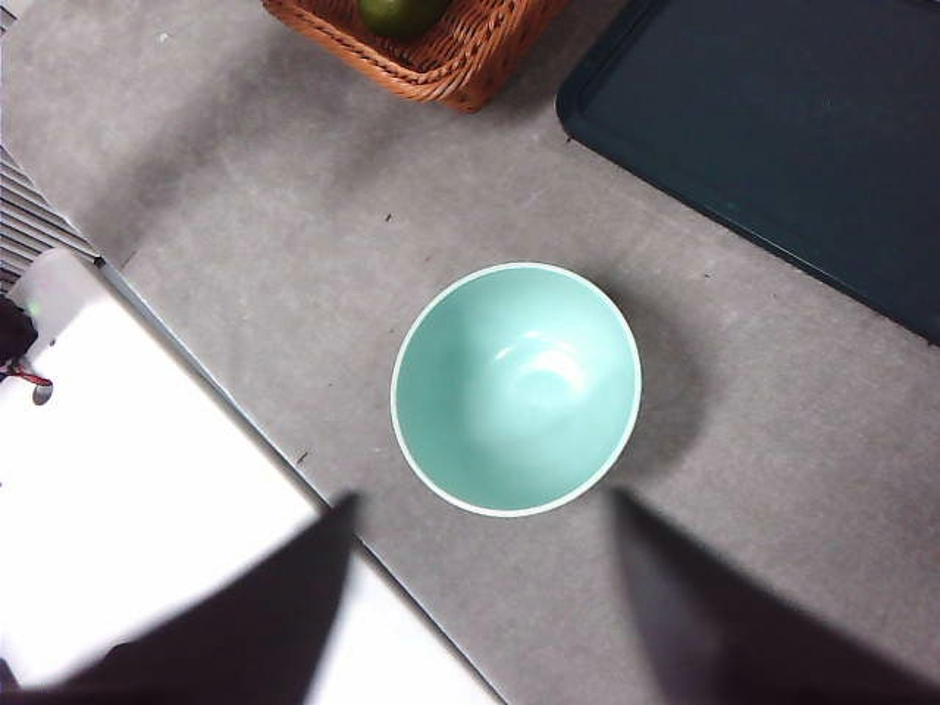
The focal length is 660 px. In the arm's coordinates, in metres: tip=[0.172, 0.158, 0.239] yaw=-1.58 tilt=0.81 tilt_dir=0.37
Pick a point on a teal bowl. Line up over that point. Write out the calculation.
Teal bowl: at (514, 388)
Spot straight below the gripper: (647, 571)
Gap right in the picture: about -0.061 m
Gap up in the picture: about 0.092 m
Picture right, in the arm's axes = (cos(yaw), sin(yaw)) = (cos(-1.58), sin(-1.58)) = (-0.009, -1.000)
Picture up, in the arm's axes = (-sin(yaw), cos(yaw)) = (1.000, -0.009)
Move = gap right * picture right + gap up * picture up = -0.061 * (-0.009, -1.000) + 0.092 * (1.000, -0.009) = (0.093, 0.060) m
Target = tip + move = (0.172, 0.158) + (0.093, 0.060) = (0.265, 0.218) m
Length of the move = sqrt(0.093^2 + 0.060^2) = 0.111 m
Lined up before moving (within 0.02 m)? 0.111 >= 0.02, so no
